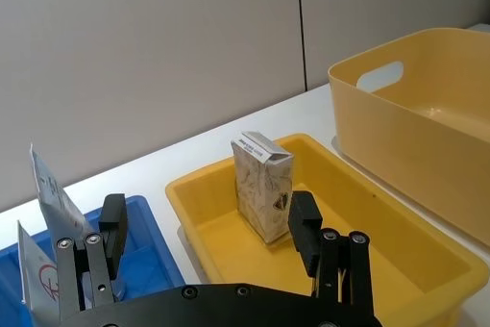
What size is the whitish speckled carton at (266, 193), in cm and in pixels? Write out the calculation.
Physical size ≈ 12.2 cm
Opposite edges: (259, 133), (272, 241)
Size in pixels = √((272 - 259)² + (241 - 133)²) = 109 px
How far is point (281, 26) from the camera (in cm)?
63.4
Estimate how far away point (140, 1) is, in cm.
51.4
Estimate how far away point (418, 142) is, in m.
0.390
